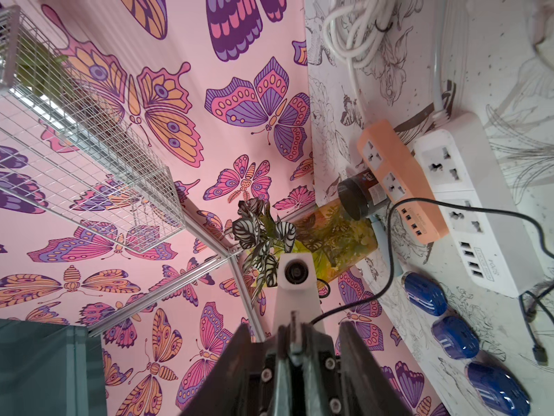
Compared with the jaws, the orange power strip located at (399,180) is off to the right.
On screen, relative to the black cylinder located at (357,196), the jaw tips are lower.
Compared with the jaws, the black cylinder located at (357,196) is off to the right.
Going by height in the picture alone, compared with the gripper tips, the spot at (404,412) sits lower.
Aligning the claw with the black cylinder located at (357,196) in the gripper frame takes 9.8 centimetres to the right and 6.8 centimetres down.
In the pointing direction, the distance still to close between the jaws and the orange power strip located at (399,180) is 21.2 centimetres.
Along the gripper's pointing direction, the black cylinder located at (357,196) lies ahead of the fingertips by 27.6 centimetres.
